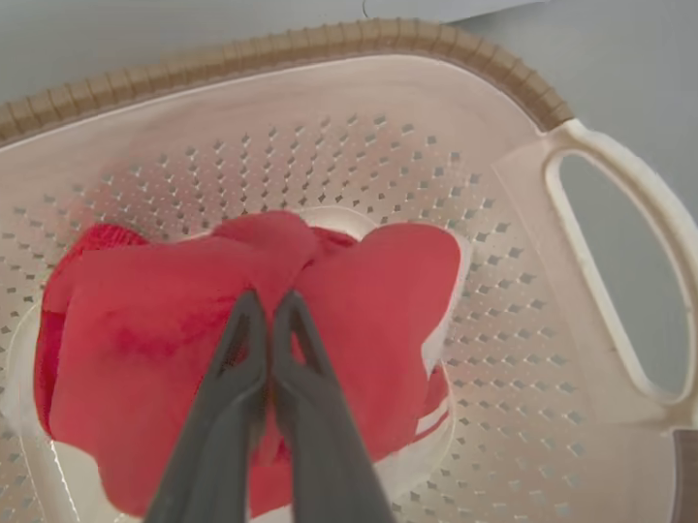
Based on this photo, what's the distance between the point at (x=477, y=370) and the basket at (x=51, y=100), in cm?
around 26.3 centimeters
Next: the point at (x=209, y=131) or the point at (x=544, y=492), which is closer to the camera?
the point at (x=209, y=131)
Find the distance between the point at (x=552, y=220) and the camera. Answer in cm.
around 22.6 centimeters
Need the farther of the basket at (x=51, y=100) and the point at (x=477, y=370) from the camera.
the point at (x=477, y=370)
